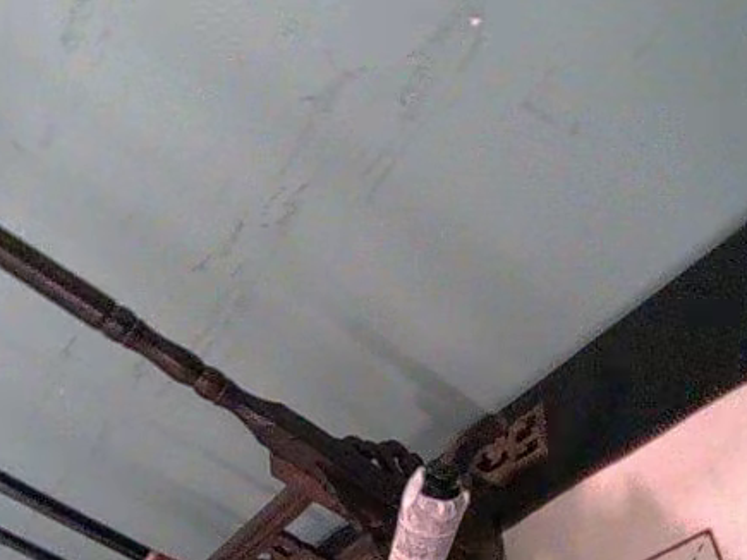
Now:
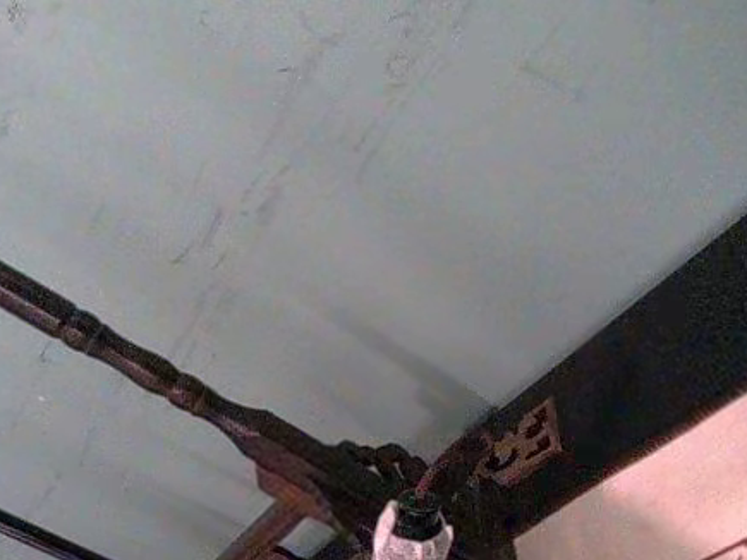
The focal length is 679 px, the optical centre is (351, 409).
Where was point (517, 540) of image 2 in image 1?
[504, 533]
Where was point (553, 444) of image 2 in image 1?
[541, 446]
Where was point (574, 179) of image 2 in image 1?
[566, 205]
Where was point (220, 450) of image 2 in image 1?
[231, 443]
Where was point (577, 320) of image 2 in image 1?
[567, 334]
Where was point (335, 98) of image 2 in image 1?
[352, 125]
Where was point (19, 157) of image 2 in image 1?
[60, 166]
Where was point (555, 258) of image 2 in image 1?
[547, 276]
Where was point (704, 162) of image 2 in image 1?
[684, 194]
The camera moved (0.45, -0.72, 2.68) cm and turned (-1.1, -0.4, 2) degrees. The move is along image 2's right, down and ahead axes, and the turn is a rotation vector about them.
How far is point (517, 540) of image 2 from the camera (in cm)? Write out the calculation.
In image 1: (504, 533)
Lens distortion: small
Corrected for the turn = (504, 533) rotated by (1.1, 0.4, -2) degrees = (512, 514)
Parallax in y = 514 − 540 = -26 px
Pixels from centre = 514 − 409 = 105 px
Depth = (focal length × move down − pixels from centre × move ahead) ÷ parallax = (679 × (-0.72) − 105 × 2.68) ÷ (-26) = (-488.88 − 281.4) ÷ (-26) = -770.28 ÷ (-26) = 29.6 cm
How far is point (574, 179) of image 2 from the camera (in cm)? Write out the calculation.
In image 1: (566, 205)
Lens distortion: small
Corrected for the turn = (566, 205) rotated by (1.1, 0.4, -2) degrees = (565, 183)
Parallax in x = 565 − 574 = -9 px, too small to triangulate
Estimated depth ≈ 29.2 cm
